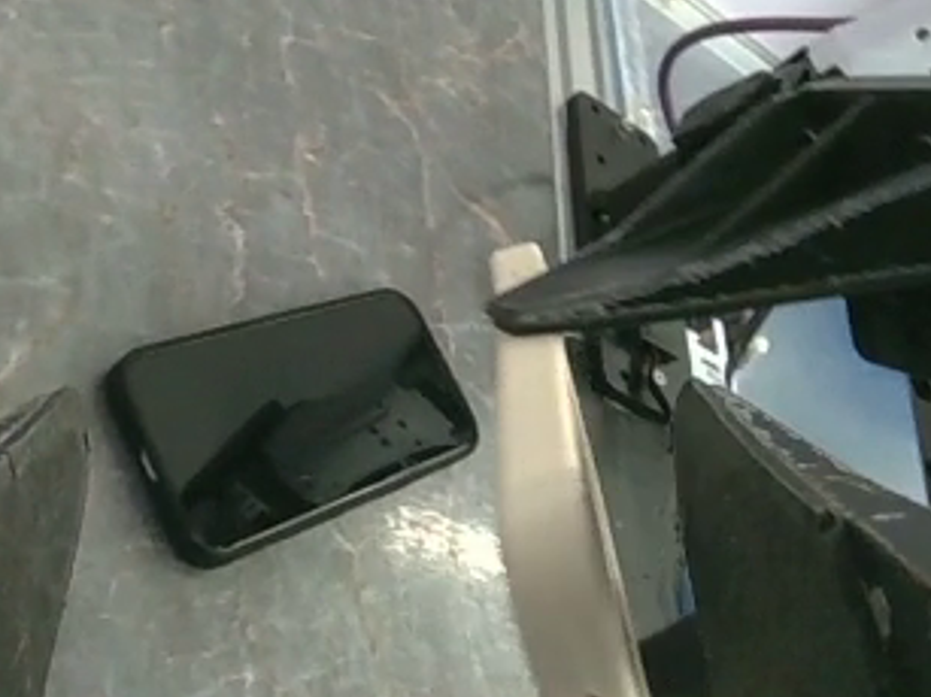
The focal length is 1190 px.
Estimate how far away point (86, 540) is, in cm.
35.5
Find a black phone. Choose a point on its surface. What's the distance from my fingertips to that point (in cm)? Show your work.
Where the fingertips would meet: pixel (377, 404), depth ≈ 14.9 cm
Black phone: pixel (292, 425), depth ≈ 41.6 cm
Ahead = object depth − fingertip depth = 41.6 − 14.9 = 26.7 cm
Right of the fingertips ≈ -3.3 cm
Down from the fingertips ≈ 4.1 cm
Total distance = √(ahead² + right² + down²) = √(26.7² + (-3.3)² + 4.1²) = 27.2 cm
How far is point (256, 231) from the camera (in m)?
0.467
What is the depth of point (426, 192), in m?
0.551
